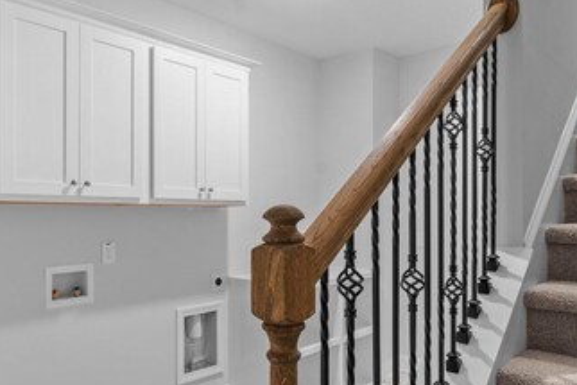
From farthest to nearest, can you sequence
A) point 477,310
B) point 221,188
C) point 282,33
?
point 282,33
point 221,188
point 477,310

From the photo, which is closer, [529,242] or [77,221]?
[529,242]

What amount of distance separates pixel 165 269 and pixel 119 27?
154 centimetres

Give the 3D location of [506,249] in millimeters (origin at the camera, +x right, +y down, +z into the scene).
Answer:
(741, 197, 1785)

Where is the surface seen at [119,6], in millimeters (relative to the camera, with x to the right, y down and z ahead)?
(-1060, -1160, 3258)

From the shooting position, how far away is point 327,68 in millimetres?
4887

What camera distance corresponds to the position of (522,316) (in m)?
1.61

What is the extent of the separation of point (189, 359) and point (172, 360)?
0.53ft

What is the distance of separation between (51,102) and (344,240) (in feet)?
6.80

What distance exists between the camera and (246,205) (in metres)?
3.92

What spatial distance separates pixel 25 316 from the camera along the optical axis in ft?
9.07

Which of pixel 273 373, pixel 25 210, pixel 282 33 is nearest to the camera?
pixel 273 373

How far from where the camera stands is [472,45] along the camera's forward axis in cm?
159

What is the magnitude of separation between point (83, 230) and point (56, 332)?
0.59 m

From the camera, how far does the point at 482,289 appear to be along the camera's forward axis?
1654 millimetres

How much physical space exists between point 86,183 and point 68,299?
73cm

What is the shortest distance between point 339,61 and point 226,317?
251 centimetres

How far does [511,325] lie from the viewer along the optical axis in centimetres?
154

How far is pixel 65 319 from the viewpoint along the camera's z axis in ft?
9.63

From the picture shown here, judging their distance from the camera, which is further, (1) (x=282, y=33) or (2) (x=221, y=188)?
(1) (x=282, y=33)

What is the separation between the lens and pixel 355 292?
1124mm

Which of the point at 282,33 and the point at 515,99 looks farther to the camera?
the point at 282,33

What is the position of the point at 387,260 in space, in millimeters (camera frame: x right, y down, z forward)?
(868, 601, 4572)
